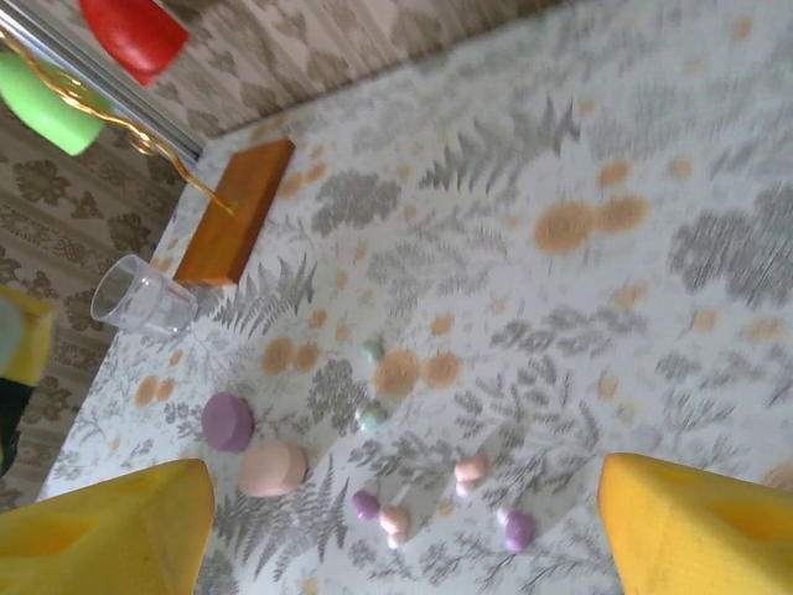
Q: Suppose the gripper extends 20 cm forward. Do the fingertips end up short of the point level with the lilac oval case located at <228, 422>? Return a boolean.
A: True
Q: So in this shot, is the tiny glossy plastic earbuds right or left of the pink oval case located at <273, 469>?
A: Right
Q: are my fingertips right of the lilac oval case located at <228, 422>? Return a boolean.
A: True
